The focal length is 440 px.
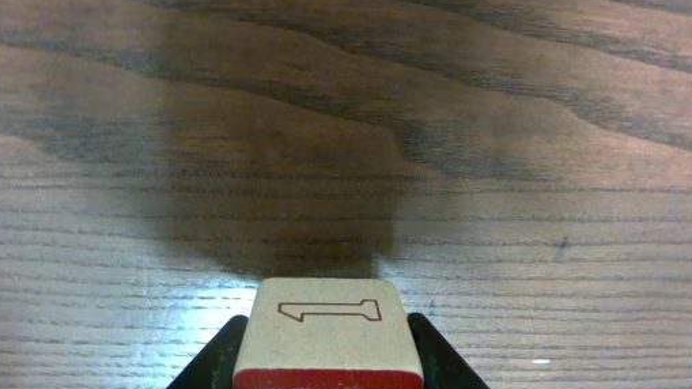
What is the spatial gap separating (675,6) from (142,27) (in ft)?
0.390

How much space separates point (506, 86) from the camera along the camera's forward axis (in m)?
0.103

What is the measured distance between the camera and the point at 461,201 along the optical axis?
0.110 metres

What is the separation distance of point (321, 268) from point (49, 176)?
0.066m

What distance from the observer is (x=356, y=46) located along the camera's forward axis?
9.6cm

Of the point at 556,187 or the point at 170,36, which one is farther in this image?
the point at 556,187

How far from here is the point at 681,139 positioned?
114 mm

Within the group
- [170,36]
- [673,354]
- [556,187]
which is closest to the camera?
[170,36]

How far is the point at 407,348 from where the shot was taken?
0.073 meters

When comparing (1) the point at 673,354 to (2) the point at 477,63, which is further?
(1) the point at 673,354

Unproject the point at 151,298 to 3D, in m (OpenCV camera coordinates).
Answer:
(-0.047, 0.025, 0.105)

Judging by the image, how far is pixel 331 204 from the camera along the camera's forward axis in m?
0.105

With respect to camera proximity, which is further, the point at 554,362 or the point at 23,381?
the point at 554,362

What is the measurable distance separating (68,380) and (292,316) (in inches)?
2.82

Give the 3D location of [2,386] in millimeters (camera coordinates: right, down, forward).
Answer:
(-87, 48, 106)

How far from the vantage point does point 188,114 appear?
0.094m

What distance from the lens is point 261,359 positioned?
6.8cm

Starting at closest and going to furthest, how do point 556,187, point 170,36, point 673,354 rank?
point 170,36 < point 556,187 < point 673,354

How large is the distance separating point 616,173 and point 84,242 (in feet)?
0.428

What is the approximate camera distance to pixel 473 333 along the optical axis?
12.2cm

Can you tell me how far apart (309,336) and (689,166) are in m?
0.107

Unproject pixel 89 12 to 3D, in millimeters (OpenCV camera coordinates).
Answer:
(-52, -37, 86)

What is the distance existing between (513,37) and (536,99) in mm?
16
